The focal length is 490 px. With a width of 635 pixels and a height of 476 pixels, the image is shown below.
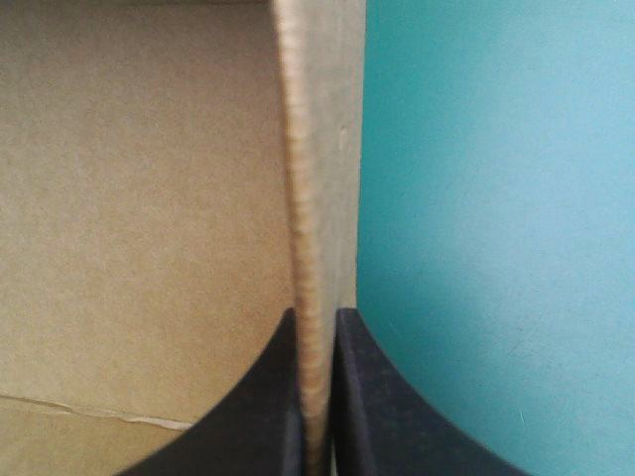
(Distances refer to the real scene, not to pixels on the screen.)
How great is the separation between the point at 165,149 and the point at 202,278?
57mm

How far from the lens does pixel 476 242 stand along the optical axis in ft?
1.23

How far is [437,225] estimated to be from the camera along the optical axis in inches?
15.29

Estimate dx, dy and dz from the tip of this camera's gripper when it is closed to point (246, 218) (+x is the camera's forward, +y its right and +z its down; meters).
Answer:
(0.080, -0.030, -0.031)

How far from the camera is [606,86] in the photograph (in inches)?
14.87

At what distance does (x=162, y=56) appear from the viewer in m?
0.19

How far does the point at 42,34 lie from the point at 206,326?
0.459ft

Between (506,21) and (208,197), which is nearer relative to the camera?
(208,197)

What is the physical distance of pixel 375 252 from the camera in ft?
1.31

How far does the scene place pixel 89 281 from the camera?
0.23 metres

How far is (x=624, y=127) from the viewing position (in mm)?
365

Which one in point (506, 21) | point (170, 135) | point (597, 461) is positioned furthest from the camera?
point (506, 21)

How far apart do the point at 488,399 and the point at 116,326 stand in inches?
9.90

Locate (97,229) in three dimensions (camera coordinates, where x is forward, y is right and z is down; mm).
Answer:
(217, -96, 6)

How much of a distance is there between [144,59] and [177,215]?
64 millimetres

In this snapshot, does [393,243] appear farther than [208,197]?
Yes

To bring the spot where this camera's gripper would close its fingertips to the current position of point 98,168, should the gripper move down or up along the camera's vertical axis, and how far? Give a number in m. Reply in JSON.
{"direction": "up", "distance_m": 0.052}

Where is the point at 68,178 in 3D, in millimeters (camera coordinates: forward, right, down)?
(215, -107, -16)

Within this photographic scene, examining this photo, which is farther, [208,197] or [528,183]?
[528,183]

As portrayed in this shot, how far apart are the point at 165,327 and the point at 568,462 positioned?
0.884 ft

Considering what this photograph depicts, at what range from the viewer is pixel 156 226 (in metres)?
0.21

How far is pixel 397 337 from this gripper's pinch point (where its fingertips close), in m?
0.27

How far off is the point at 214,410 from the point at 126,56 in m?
0.16

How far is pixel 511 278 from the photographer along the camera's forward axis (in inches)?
14.16

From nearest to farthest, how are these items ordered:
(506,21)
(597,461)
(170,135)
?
(170,135) → (597,461) → (506,21)

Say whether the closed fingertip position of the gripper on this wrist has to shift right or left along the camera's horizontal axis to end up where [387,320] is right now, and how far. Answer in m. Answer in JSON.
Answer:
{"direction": "right", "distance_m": 0.053}

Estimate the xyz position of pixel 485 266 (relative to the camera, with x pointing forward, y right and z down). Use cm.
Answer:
(36.8, 12.6, 3.8)
